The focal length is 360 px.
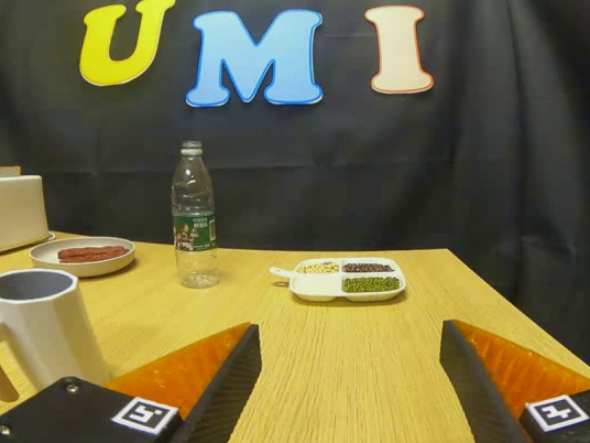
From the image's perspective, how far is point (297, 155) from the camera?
852 mm

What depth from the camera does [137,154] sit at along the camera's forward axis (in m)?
0.882

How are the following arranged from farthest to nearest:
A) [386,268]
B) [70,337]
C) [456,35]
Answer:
[456,35] > [386,268] > [70,337]

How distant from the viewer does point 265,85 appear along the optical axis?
2.737 feet

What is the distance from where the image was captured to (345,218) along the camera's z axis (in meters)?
0.863

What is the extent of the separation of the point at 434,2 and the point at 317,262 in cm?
80.7

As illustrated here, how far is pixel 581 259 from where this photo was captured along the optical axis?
58.4cm

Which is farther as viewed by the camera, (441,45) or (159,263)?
(441,45)

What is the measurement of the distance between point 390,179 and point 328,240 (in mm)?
227

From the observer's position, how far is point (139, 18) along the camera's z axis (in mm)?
836

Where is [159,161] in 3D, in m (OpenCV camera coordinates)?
(-0.357, -0.167, 0.882)

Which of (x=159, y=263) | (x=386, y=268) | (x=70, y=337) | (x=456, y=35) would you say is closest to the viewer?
(x=70, y=337)

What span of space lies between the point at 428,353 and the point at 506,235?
628 millimetres

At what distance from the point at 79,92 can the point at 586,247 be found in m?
1.376

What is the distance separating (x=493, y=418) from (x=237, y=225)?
0.844 meters

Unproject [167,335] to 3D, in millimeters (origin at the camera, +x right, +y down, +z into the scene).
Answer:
(-128, 129, 325)

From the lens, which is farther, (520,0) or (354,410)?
(520,0)

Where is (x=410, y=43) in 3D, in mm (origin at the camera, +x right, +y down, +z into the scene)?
(271, -502, 756)

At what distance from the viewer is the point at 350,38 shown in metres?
0.785

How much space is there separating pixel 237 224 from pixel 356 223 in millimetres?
292

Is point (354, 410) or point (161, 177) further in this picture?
point (161, 177)

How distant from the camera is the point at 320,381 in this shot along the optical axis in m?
0.249

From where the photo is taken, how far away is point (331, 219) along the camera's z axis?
2.845 feet
